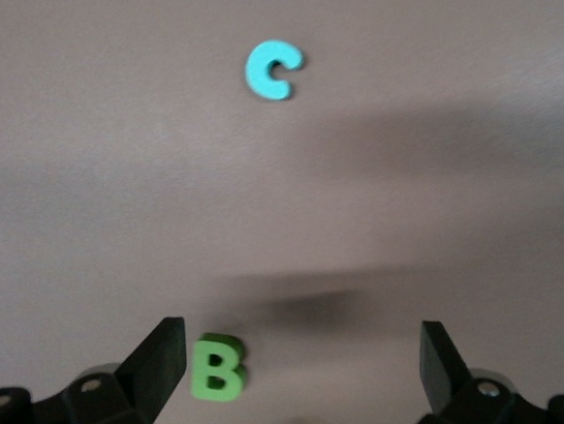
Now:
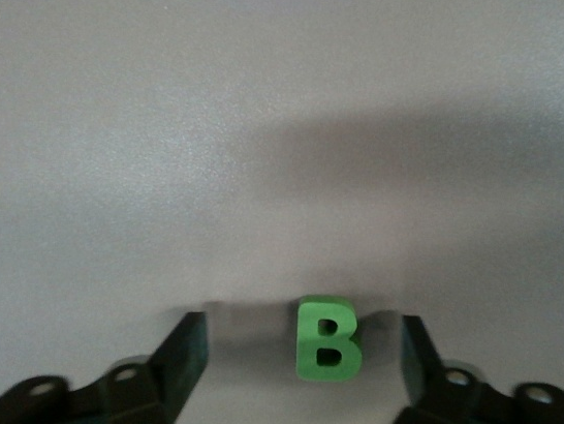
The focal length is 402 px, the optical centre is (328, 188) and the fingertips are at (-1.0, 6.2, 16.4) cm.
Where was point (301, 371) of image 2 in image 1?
[195, 392]
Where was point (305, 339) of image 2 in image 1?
[199, 368]
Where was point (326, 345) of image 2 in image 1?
[214, 374]
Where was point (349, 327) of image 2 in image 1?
[232, 361]
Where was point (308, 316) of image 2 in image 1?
[200, 351]
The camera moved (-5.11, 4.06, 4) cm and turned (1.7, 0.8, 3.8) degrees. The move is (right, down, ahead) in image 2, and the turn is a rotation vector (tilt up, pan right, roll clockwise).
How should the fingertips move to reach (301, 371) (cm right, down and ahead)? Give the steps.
Same point in image 1: (195, 392)
Lens distortion: small
Without the rotation = (195, 392) rotated by (-1.7, -0.8, -3.8) degrees = (201, 417)
Parallax in x = 201 − 301 = -100 px
Pixels from centre = 201 − 328 = -127 px
Depth = (focal length × move right − pixels from centre × move ahead) ÷ parallax = (402 × (-5.11) − (-127) × 4) ÷ (-100) = (-2054.22 − (-508)) ÷ (-100) = -1546.22 ÷ (-100) = 15.5 cm
Right of the camera = (x − centre x) × depth ÷ focal length = (301 − 328) × 15.5 ÷ 402 = -1.0 cm
Down from the camera = (y − centre y) × depth ÷ focal length = (371 − 188) × 15.5 ÷ 402 = 7.1 cm
Offset = (right, down, depth) − fingertips = (-1.0, 7.1, 15.5) − (-1.0, 6.2, 16.4) = (0.0, 0.9, -0.9) cm
Between the fingers? yes
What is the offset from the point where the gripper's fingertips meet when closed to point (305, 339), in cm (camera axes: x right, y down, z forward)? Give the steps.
Same point in image 1: (199, 368)
Lens distortion: small
Without the rotation = (199, 368) rotated by (-1.7, -0.8, -3.8) degrees = (204, 392)
Parallax in x = 204 − 305 = -101 px
Pixels from centre = 204 − 328 = -124 px
Depth = (focal length × move right − pixels from centre × move ahead) ÷ parallax = (402 × (-5.11) − (-124) × 4) ÷ (-101) = (-2054.22 − (-496)) ÷ (-101) = -1558.22 ÷ (-101) = 15.4 cm
Right of the camera = (x − centre x) × depth ÷ focal length = (305 − 328) × 15.4 ÷ 402 = -0.9 cm
Down from the camera = (y − centre y) × depth ÷ focal length = (339 − 188) × 15.4 ÷ 402 = 5.8 cm
Offset = (right, down, depth) − fingertips = (-0.9, 5.8, 15.4) − (-1.0, 6.2, 16.4) = (0.1, -0.4, -1.0) cm
Between the fingers? yes
